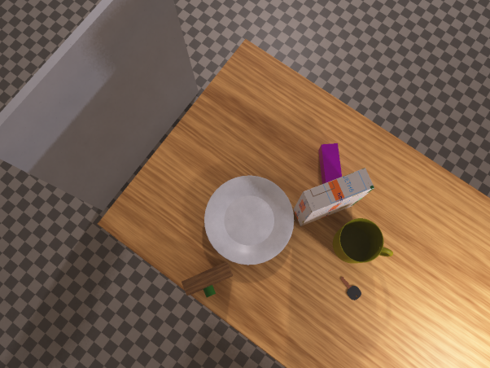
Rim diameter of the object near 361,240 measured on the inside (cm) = 8.4
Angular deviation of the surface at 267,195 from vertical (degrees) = 67
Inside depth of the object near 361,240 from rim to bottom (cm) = 9.5
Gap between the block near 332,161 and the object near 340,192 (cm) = 1.0
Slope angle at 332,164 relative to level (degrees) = 0
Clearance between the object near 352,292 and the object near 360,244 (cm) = 3.2
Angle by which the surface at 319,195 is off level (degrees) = 0
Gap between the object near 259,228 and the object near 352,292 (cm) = 13.6
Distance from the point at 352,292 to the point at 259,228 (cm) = 23.8
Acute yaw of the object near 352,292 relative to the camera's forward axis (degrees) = 34
